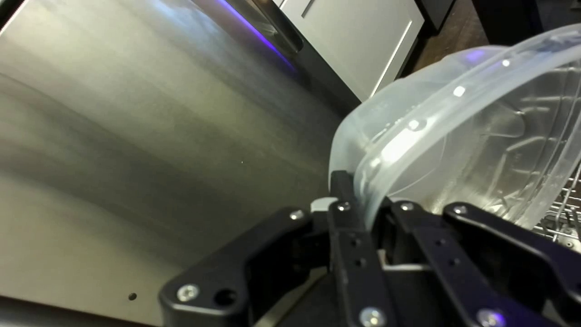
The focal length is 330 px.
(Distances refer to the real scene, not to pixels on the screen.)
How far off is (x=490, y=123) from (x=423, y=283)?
0.13 metres

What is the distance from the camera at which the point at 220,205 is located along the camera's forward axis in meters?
0.75

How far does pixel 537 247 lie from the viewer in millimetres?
103

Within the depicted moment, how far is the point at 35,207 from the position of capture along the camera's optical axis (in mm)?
544

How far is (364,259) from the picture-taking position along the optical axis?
0.299 feet

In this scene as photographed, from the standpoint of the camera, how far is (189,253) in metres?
0.72

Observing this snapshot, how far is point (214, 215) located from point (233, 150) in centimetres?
15.1

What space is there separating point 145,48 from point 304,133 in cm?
41.6

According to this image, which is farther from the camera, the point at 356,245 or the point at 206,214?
the point at 206,214

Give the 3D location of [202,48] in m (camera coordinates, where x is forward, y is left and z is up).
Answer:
(0.675, 0.183, 0.235)

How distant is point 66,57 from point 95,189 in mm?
225

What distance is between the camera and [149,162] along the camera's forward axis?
644 millimetres

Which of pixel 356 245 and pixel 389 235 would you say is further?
pixel 389 235

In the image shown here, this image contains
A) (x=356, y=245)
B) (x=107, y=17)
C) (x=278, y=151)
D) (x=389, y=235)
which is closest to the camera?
(x=356, y=245)

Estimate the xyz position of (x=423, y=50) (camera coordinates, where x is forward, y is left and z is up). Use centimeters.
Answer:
(156.9, -61.7, 53.6)

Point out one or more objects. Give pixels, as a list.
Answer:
- bowl [472,141]

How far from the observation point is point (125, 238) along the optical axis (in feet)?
2.08

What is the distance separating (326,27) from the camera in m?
1.16
